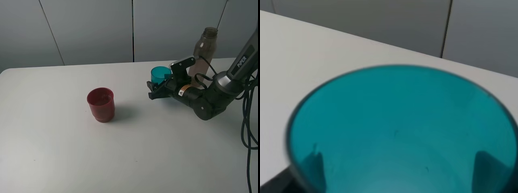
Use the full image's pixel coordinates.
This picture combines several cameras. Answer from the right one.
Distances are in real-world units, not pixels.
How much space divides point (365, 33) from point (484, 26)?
0.220 m

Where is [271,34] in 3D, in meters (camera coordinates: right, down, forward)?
(-0.165, -0.087, 0.347)

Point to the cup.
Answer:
(397,120)

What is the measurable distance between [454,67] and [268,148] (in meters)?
0.223

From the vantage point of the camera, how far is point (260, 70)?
11.38 inches

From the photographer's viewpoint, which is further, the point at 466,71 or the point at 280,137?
the point at 466,71

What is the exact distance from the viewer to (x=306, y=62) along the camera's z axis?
0.306 m

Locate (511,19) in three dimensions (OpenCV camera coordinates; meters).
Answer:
(0.180, -0.115, 0.367)

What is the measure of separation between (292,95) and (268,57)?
83mm

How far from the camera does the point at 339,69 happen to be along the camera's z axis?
29.7cm

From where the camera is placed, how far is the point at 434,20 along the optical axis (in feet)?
1.368

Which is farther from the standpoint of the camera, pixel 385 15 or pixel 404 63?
pixel 385 15

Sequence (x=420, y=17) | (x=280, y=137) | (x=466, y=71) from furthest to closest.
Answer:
(x=420, y=17) → (x=466, y=71) → (x=280, y=137)

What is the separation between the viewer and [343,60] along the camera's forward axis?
1.020 ft

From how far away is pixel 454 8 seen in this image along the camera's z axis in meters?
0.390

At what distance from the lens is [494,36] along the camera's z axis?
1.282ft

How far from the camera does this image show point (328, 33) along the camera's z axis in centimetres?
35.9

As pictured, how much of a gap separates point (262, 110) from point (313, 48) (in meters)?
0.118
